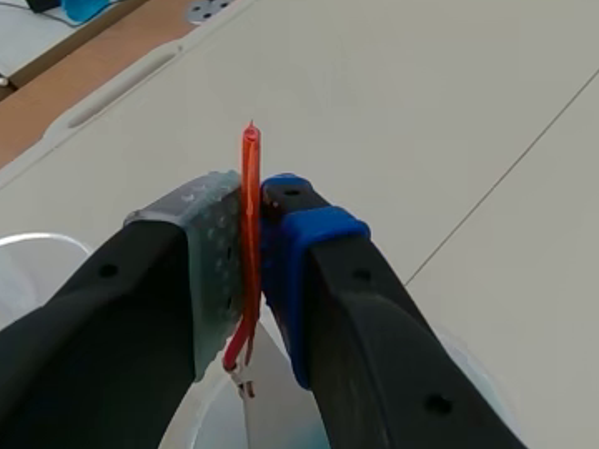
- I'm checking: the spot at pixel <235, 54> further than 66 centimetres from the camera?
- no
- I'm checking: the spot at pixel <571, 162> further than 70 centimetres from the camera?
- no
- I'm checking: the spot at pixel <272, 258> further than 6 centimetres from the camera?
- yes
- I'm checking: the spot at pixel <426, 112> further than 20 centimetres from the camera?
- yes
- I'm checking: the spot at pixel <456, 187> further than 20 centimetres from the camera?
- yes
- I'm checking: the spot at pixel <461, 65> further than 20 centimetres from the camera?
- yes
